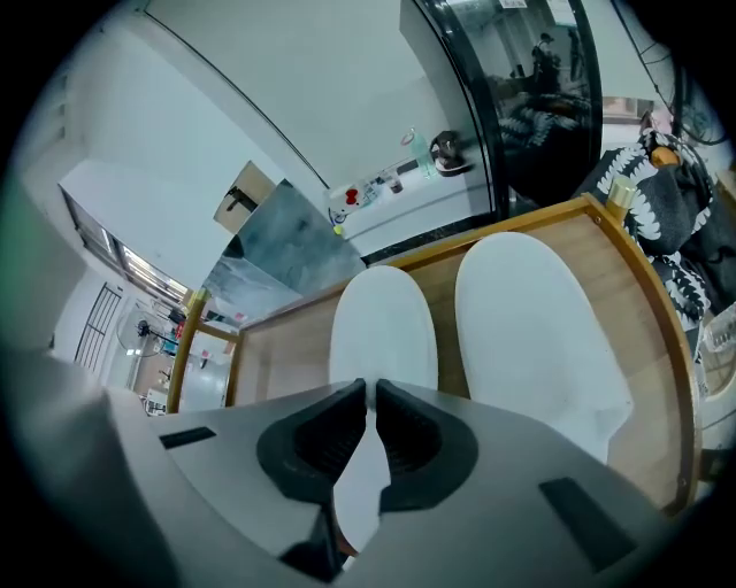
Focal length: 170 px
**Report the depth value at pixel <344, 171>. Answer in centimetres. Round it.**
90 cm

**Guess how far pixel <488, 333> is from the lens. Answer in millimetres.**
115 mm

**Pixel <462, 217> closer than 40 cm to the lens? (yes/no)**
no

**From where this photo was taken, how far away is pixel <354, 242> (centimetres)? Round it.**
113 cm

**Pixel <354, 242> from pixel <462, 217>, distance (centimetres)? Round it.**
70 cm

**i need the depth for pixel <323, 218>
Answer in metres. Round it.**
0.93 m

